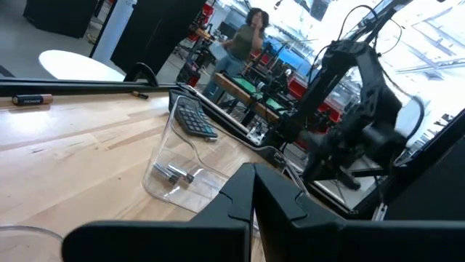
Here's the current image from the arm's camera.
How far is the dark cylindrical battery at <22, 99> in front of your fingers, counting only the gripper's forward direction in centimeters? 22.6 centimeters
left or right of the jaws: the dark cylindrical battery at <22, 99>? left
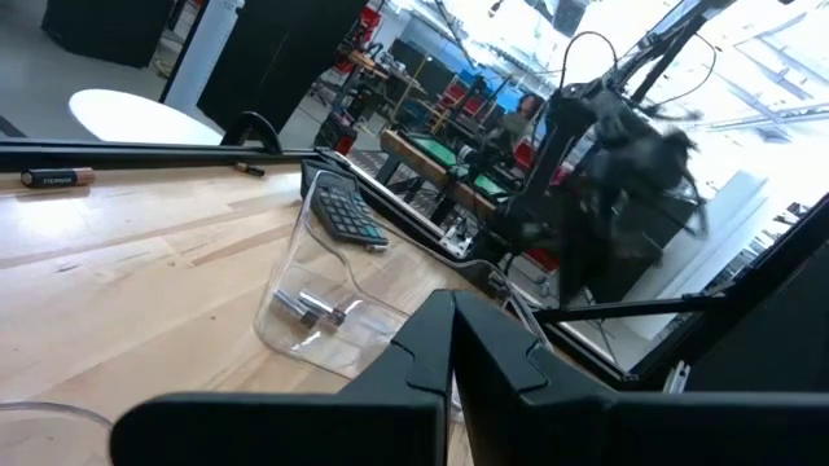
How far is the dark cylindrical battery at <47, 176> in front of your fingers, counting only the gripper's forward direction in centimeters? 23.1 centimeters
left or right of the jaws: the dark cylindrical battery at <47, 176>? left
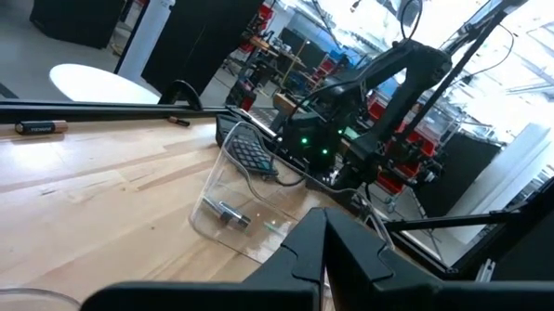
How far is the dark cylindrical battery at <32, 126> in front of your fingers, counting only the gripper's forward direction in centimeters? 22.9 centimeters
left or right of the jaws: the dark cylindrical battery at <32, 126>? left
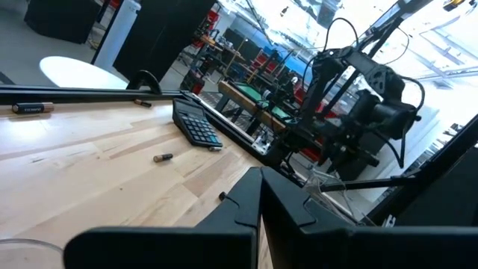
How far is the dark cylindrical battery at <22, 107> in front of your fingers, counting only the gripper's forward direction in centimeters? 22.5 centimeters
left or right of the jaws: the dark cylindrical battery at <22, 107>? left
